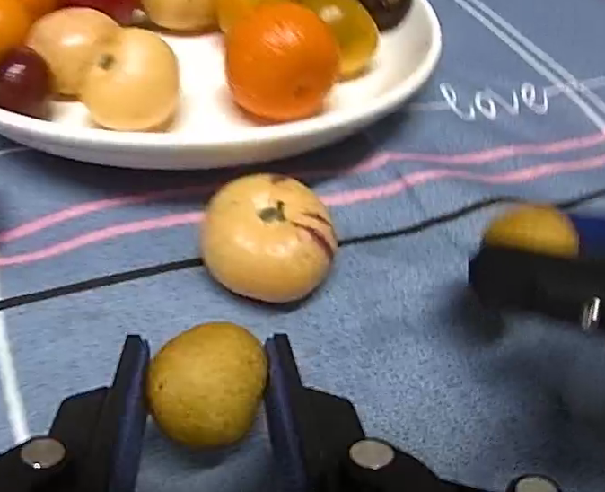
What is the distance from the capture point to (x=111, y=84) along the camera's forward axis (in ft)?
0.589

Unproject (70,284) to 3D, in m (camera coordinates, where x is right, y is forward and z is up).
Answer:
(-0.072, 0.162, -0.013)

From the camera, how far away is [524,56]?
0.982 ft

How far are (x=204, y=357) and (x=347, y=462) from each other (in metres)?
0.040

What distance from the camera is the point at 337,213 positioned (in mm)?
203

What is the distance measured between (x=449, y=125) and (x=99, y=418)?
0.208 meters

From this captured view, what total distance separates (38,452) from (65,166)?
14.3 centimetres

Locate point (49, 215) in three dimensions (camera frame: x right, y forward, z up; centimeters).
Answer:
(-8.8, 17.9, 1.0)

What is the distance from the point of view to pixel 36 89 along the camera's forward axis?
182 millimetres

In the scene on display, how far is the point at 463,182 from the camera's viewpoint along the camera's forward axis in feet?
0.711

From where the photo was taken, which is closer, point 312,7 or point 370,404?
point 370,404

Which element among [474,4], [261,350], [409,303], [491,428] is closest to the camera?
[261,350]

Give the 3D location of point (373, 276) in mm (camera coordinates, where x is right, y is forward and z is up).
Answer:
(24, 186, -10)

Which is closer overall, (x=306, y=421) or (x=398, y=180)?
(x=306, y=421)

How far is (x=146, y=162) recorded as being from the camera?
17.4 cm

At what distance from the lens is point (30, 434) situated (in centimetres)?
13.2

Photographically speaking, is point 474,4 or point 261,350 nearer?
point 261,350

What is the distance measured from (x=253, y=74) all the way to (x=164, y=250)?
72mm

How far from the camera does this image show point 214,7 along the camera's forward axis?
246mm

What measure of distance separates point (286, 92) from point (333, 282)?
72 millimetres

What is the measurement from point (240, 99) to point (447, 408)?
0.438 ft

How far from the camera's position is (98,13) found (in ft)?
0.685

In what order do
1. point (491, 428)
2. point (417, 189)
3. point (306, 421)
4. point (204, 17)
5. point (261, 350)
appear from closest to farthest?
point (306, 421)
point (261, 350)
point (491, 428)
point (417, 189)
point (204, 17)
